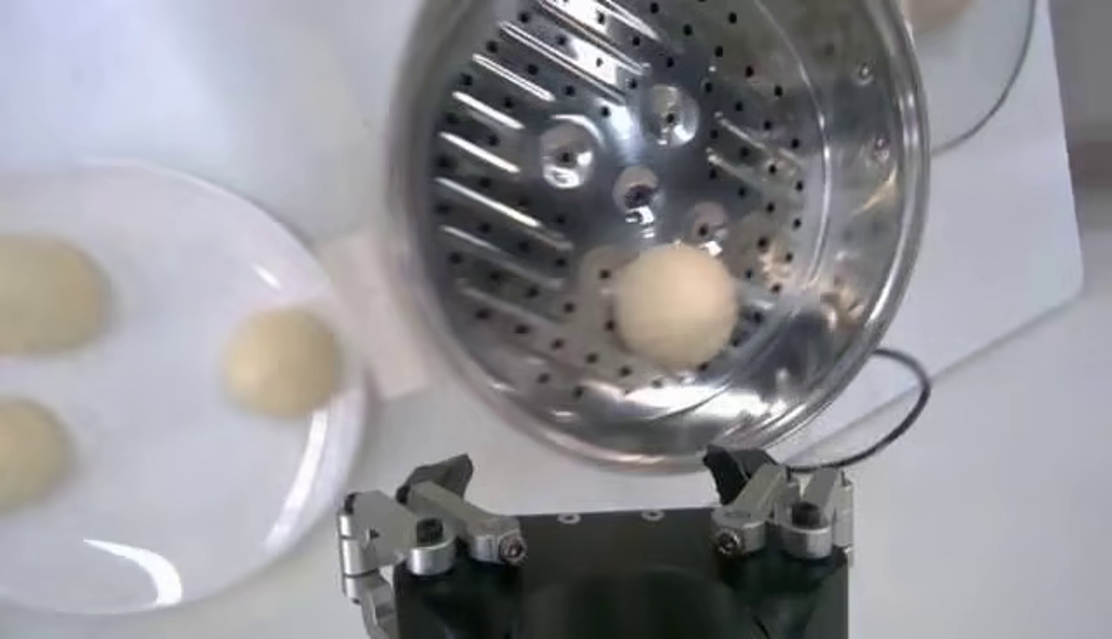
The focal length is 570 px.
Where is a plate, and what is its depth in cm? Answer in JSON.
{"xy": [202, 481], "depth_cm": 44.0}
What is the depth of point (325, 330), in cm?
43.6
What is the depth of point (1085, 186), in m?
0.88
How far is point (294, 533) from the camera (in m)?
0.47
